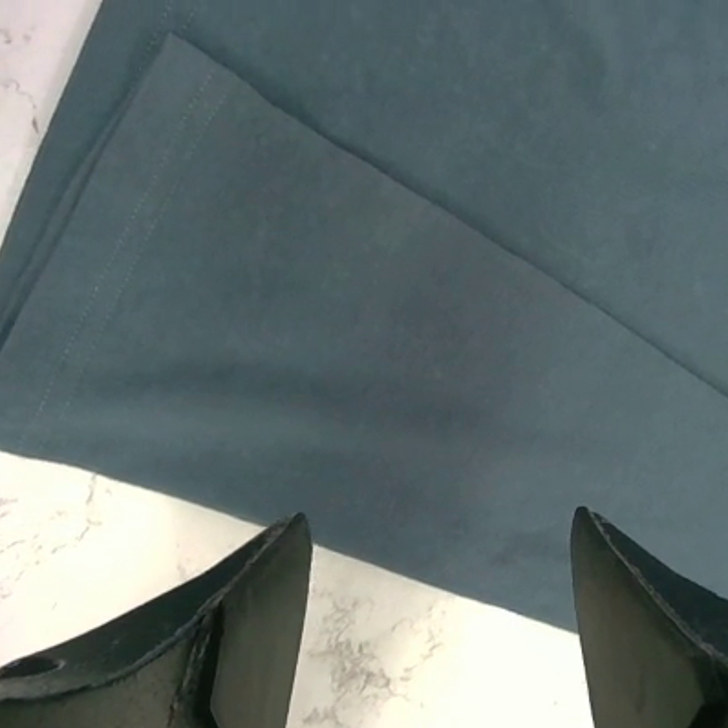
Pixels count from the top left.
axial distance tip to the cloth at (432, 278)	13.3 centimetres
the cloth sideways distance from gripper	0.3 centimetres to the left
